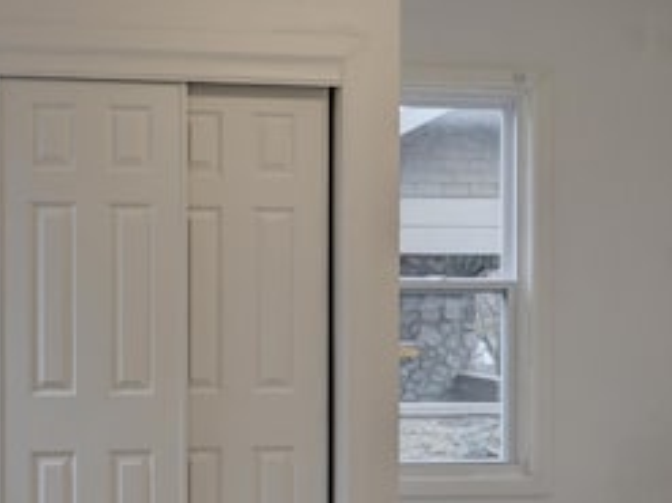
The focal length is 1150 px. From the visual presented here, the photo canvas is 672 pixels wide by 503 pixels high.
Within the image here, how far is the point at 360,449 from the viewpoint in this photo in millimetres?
3547

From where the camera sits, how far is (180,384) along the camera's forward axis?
136 inches

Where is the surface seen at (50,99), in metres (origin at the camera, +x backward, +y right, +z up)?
(-3.40, -0.86, 0.46)

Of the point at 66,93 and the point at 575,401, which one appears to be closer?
the point at 66,93

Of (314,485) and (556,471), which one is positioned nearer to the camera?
(314,485)

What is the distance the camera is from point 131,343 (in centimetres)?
343

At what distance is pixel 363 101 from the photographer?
358cm

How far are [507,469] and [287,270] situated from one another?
66.8 inches

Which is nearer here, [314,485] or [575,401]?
[314,485]

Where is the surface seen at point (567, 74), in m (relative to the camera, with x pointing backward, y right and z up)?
(-4.84, 0.95, 0.73)

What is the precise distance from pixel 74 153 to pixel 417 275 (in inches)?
72.3

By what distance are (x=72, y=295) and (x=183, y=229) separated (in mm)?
387

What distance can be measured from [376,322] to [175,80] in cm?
96

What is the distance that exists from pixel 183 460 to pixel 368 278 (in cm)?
79

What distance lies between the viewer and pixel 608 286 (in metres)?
4.85

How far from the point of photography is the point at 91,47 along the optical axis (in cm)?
340

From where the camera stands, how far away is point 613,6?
4.89 meters

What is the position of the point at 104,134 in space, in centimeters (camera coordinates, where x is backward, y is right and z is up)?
(-342, -70, 35)

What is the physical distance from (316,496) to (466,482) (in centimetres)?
129

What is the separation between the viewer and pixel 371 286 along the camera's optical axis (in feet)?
11.7

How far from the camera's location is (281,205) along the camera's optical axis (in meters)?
3.58
